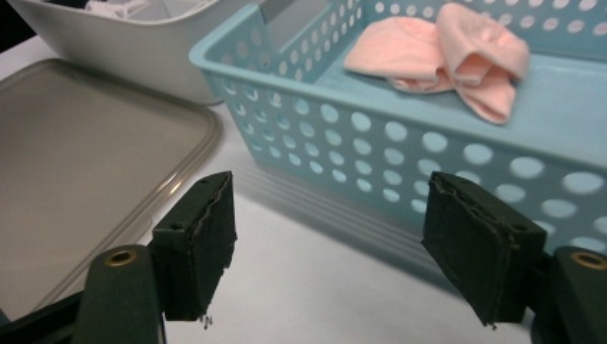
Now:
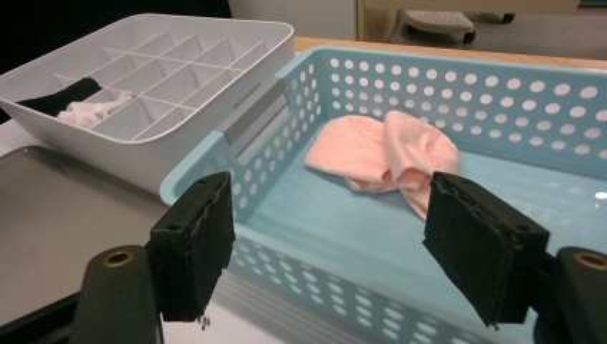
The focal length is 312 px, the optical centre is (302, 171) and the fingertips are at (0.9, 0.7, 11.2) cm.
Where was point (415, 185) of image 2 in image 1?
[477, 77]
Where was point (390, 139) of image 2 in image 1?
[447, 29]
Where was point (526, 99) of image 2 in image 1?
out of view
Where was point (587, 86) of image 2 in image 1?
out of view
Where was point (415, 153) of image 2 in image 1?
[478, 42]
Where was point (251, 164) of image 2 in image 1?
[287, 54]
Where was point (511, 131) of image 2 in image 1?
[597, 21]
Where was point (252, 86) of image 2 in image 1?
out of view
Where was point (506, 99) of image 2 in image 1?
out of view
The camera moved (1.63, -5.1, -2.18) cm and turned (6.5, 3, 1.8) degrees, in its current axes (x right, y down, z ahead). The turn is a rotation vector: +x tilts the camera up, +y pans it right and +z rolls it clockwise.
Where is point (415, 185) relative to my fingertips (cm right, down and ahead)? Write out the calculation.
In image 1: (477, 77)
Lens distortion: small
With the camera's turn undone = (477, 77) rotated by (-6.5, -3, -1.8) degrees = (449, 112)
Shift in y = 112 - 185 = -73 px
Pixels from centre = 112 - 171 = -59 px
Depth = (focal length · move down - pixels from centre · move ahead) / shift = (312 · (-5.1) - (-59) · (-2.18)) / (-73) = (-1591.2 - 128.62) / (-73) = -1719.82 / (-73) = 23.6 cm
Right of the camera = (x - centre x) · depth / focal length = (415 - 302) · 23.6 / 312 = 8.5 cm
Down from the camera = (y - centre y) · depth / focal length = (185 - 171) · 23.6 / 312 = 1.1 cm
Offset = (right, down, depth) - fingertips = (8.5, 1.1, 23.6) - (0.9, 0.7, 11.2) = (7.6, 0.4, 12.4) cm
If I closed now, would that point be between the fingertips? no
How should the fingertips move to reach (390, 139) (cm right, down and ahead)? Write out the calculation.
In image 1: (447, 29)
Lens distortion: small
With the camera's turn undone = (447, 29) rotated by (-6.5, -3, -1.8) degrees = (418, 68)
Shift in y = 68 - 139 = -71 px
Pixels from centre = 68 - 171 = -103 px
Depth = (focal length · move down - pixels from centre · move ahead) / shift = (312 · (-5.1) - (-103) · (-2.18)) / (-71) = (-1591.2 - 224.54) / (-71) = -1815.74 / (-71) = 25.6 cm
Right of the camera = (x - centre x) · depth / focal length = (390 - 302) · 25.6 / 312 = 7.2 cm
Down from the camera = (y - centre y) · depth / focal length = (139 - 171) · 25.6 / 312 = -2.6 cm
Offset = (right, down, depth) - fingertips = (7.2, -2.6, 25.6) - (0.9, 0.7, 11.2) = (6.3, -3.3, 14.4) cm
If I closed now, would that point be between the fingertips? no
